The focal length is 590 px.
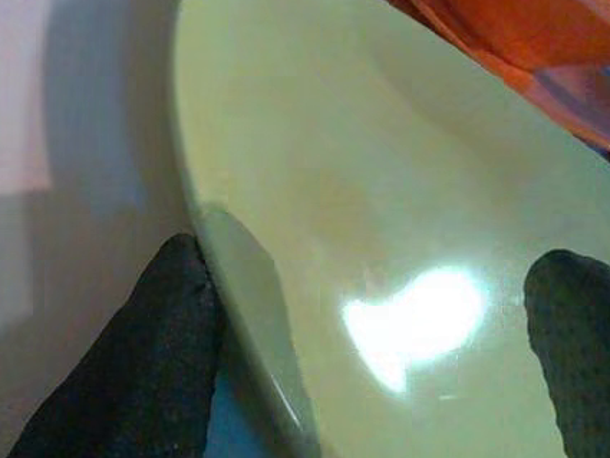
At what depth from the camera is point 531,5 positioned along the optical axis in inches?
9.78

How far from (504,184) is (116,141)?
0.475 feet

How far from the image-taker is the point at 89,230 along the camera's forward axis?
0.11 meters

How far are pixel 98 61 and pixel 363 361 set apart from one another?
0.09 metres

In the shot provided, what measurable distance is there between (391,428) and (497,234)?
9.9 centimetres

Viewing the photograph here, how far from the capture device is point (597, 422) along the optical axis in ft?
0.25

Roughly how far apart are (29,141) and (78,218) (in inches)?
0.76

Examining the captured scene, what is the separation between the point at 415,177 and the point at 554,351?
0.324 feet

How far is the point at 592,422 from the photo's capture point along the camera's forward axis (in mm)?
79

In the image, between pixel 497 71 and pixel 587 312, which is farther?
pixel 497 71

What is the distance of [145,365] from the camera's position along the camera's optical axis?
0.07 m

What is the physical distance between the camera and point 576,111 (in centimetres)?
31.3

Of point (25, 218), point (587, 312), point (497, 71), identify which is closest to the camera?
point (587, 312)

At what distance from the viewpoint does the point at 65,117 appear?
0.399ft

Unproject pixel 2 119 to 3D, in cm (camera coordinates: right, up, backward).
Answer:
(-6.0, 2.1, -11.3)

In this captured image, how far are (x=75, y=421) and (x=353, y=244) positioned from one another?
93 millimetres

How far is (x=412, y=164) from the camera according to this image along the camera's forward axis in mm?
186

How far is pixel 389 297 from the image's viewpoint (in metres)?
0.14

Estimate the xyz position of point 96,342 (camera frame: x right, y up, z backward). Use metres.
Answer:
(-0.026, -0.014, -0.071)

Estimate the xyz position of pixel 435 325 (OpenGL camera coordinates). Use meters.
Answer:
(0.034, -0.025, -0.148)

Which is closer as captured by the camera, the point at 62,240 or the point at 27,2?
the point at 62,240

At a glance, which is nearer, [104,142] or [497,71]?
[104,142]

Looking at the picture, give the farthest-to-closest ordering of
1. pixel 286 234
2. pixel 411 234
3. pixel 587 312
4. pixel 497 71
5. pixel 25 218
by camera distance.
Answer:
pixel 497 71, pixel 411 234, pixel 286 234, pixel 25 218, pixel 587 312
